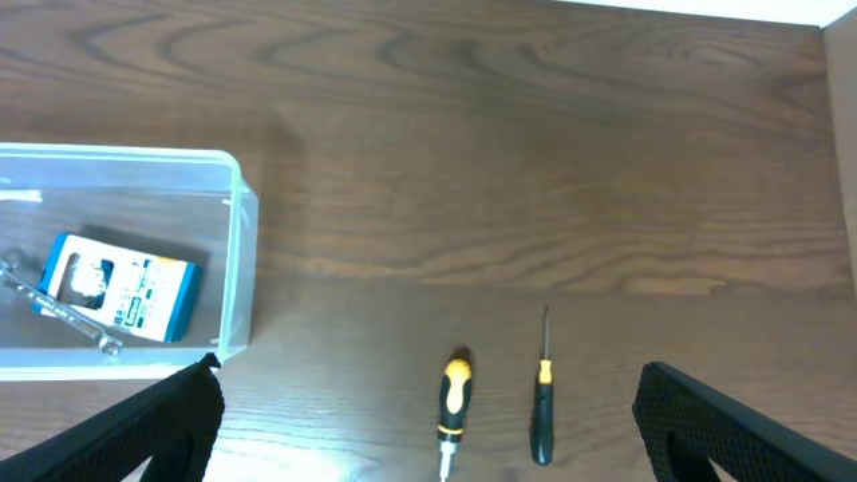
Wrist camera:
on the wrist cam picture how far up or down is the screwdriver seen at (542,410) from where the fingers aim
Round it. Say it as you would aloud.
Answer: down by twenty-six centimetres
How far do I shift left or right to line up with the screwdriver seen at (542,410)? Round it. Say it as you would aloud.
Answer: right by twelve centimetres
How deep is the screwdriver seen at (542,410) relative to the fingertips, in the gripper's pointing direction? Round it. Say it as you would aloud.
Answer: twenty-five centimetres
